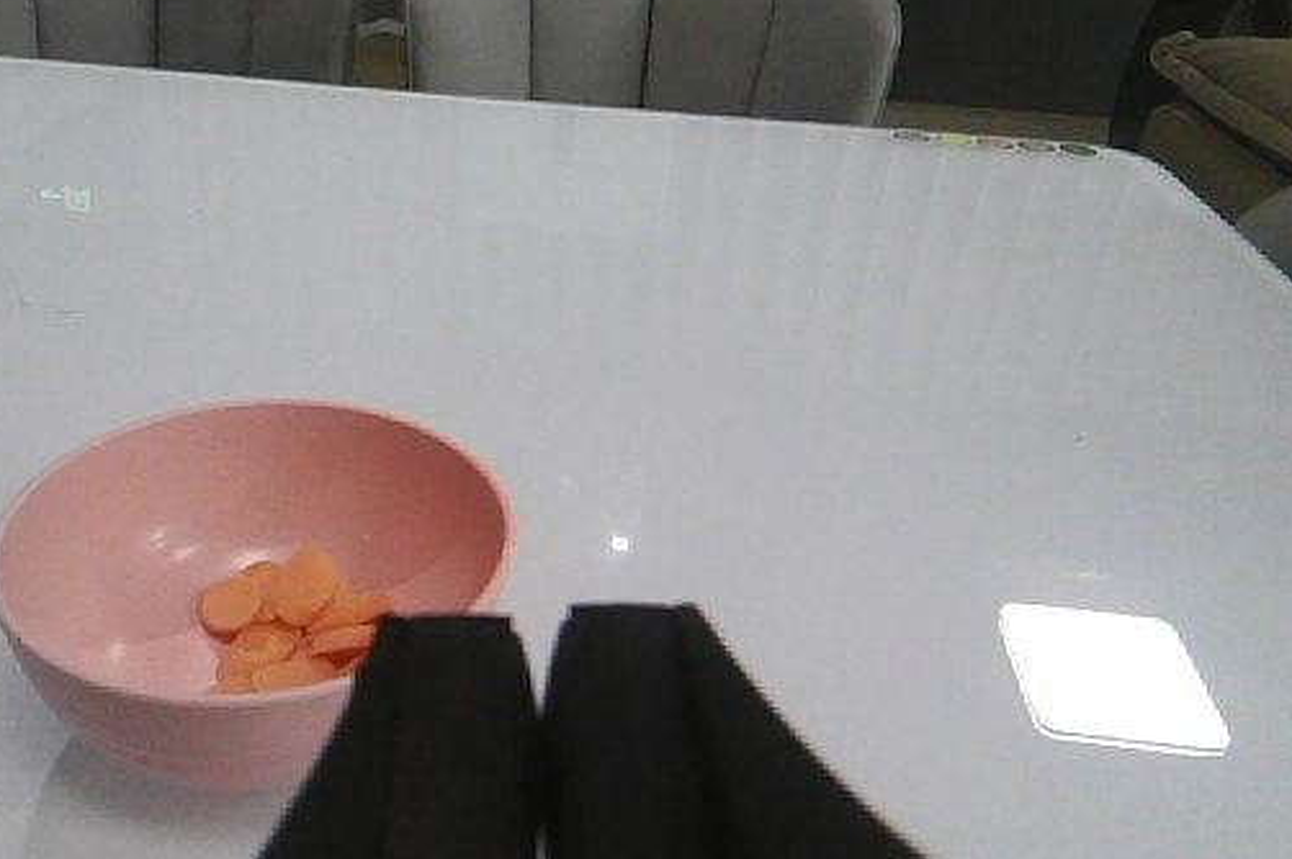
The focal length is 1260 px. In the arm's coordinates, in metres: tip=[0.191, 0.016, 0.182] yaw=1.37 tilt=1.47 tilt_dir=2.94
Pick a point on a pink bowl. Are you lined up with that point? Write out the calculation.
Pink bowl: pixel (101, 556)
Going straight down, the gripper lands at: (542, 709)
Offset right in the picture ≈ -0.120 m
Offset up in the picture ≈ 0.209 m
Picture right, in the arm's axes = (cos(yaw), sin(yaw)) = (cos(1.37), sin(1.37)) = (0.199, 0.980)
Picture up, in the arm's axes = (-sin(yaw), cos(yaw)) = (-0.980, 0.199)
Move = offset right * picture right + offset up * picture up = -0.120 * (0.199, 0.980) + 0.209 * (-0.980, 0.199) = (-0.229, -0.076) m
Goal = tip + move = (0.191, 0.016) + (-0.229, -0.076) = (-0.038, -0.060) m
Distance to move = sqrt((-0.229)^2 + (-0.076)^2) = 0.241 m
Lined up (within 0.02 m)? 0.241 >= 0.02, so no
